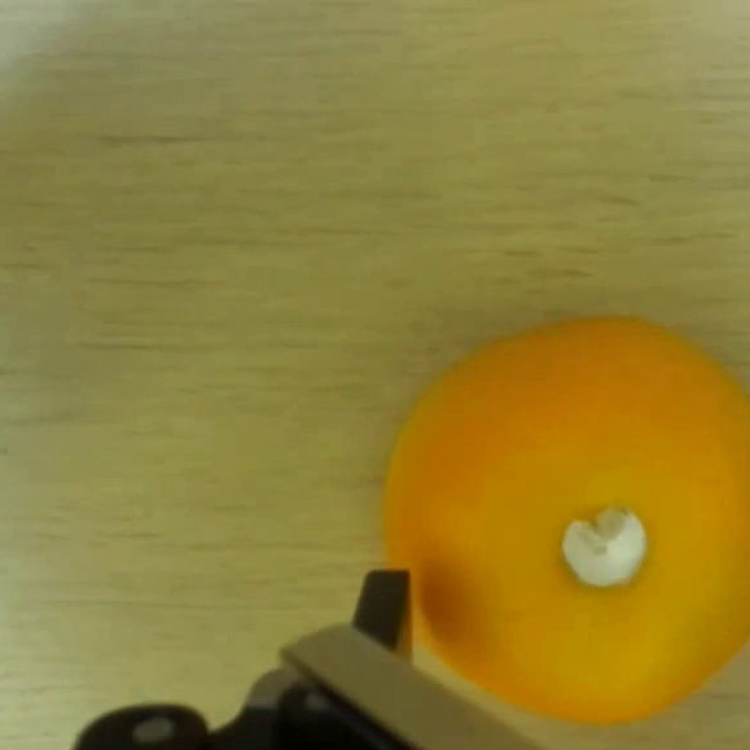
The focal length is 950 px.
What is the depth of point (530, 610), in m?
0.163
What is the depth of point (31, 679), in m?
0.236
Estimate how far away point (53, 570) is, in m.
0.230
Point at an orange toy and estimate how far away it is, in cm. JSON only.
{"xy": [591, 496], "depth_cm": 15.9}
